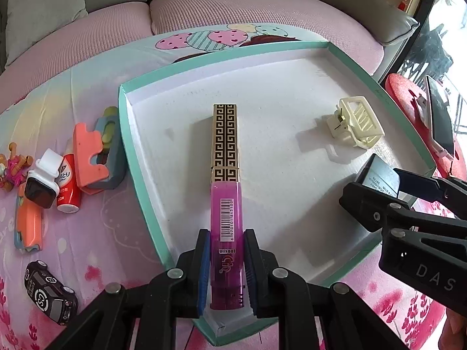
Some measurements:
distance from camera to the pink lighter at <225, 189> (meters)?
Around 0.131 meters
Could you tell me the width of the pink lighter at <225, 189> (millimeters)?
Around 19 millimeters
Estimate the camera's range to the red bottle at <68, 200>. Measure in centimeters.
Around 13.4 centimeters
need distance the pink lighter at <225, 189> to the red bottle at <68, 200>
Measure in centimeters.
Around 13.3 centimeters
